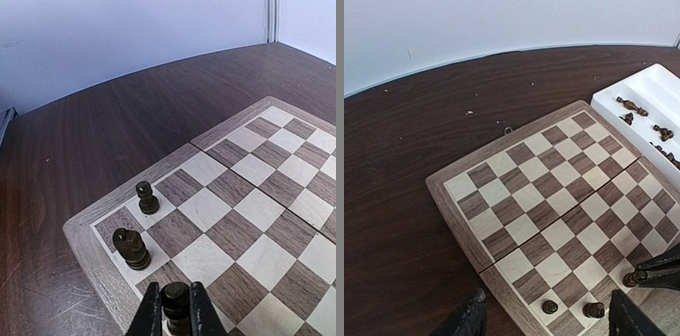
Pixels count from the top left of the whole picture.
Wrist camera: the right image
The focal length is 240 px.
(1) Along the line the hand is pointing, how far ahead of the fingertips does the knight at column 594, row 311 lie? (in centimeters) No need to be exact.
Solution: approx. 7 centimeters
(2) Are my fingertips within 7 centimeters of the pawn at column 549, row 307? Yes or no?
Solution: no
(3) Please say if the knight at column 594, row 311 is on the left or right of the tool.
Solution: right
